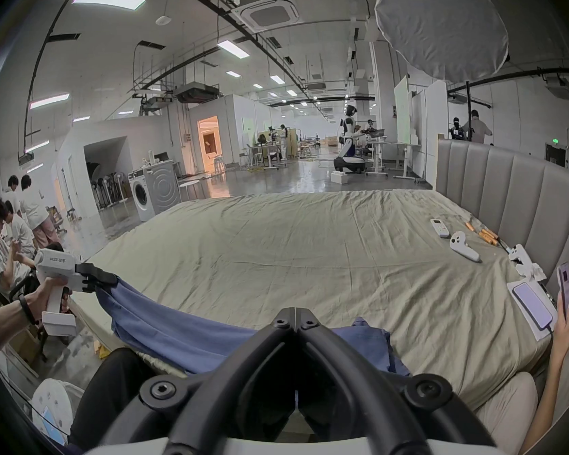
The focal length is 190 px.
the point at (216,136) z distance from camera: 702 cm
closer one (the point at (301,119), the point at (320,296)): the point at (320,296)
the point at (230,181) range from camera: 499 cm
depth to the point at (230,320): 38 cm
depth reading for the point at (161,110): 599 cm
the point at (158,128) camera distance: 612 cm
